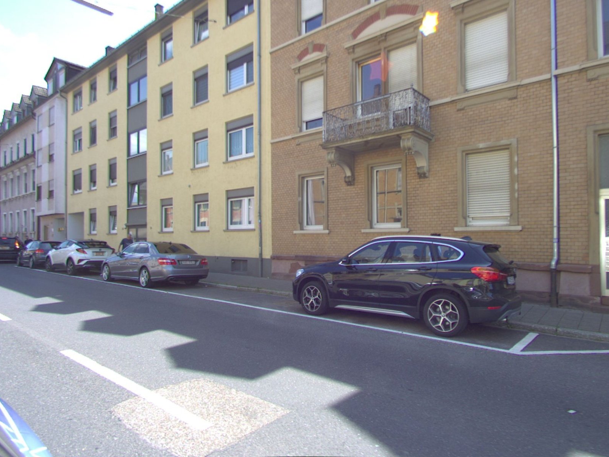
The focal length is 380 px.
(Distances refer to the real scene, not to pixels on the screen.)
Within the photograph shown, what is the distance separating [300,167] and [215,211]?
494cm

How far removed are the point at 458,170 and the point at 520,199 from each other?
5.24 ft

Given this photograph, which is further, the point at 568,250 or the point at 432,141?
the point at 432,141

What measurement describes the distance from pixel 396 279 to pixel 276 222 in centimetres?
779

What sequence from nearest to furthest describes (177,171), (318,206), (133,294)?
(133,294) < (318,206) < (177,171)

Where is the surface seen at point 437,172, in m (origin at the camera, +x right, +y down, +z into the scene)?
(3.49, -1.43, 9.89)

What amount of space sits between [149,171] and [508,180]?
1691cm

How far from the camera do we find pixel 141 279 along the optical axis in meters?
12.0

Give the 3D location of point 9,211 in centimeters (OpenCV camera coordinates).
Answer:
(-2914, -160, 3782)

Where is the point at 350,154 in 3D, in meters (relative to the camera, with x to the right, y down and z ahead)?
(1.38, -2.16, 11.38)

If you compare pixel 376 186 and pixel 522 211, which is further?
pixel 376 186

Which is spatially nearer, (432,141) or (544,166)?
(544,166)

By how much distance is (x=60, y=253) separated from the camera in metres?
16.6

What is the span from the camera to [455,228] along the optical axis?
960 cm

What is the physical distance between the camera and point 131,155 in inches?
856

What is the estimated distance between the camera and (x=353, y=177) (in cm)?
1152

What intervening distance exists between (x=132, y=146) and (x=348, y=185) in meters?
15.6

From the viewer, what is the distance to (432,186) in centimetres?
999

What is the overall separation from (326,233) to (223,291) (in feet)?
12.2

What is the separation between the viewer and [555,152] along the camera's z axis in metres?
8.24

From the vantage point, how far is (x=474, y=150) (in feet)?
30.6

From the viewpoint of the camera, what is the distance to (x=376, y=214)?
11.3 metres

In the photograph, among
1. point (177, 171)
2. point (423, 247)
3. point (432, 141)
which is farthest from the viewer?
point (177, 171)
